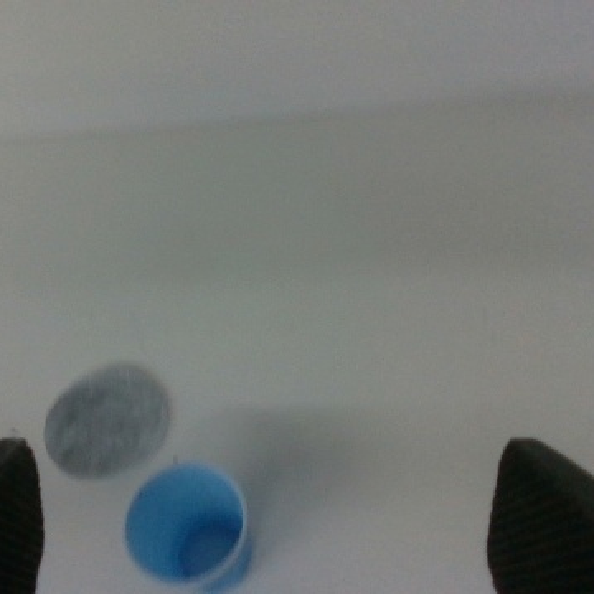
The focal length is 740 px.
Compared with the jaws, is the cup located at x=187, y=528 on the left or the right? left
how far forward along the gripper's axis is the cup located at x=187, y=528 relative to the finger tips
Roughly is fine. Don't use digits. twenty-nine centimetres
